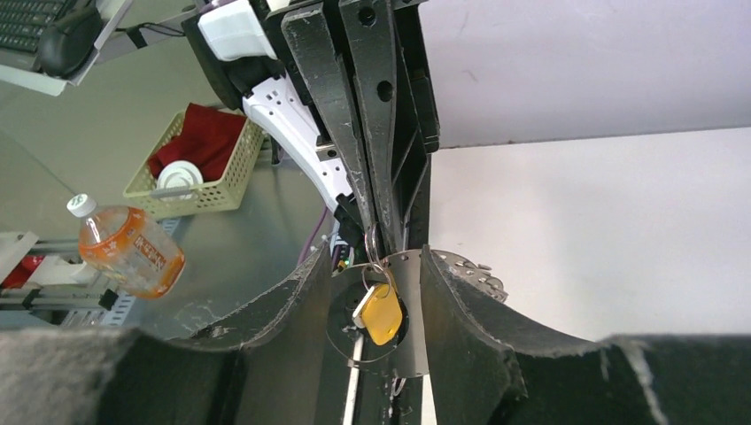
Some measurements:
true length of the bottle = 7.7 in
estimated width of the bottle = 4.0 in
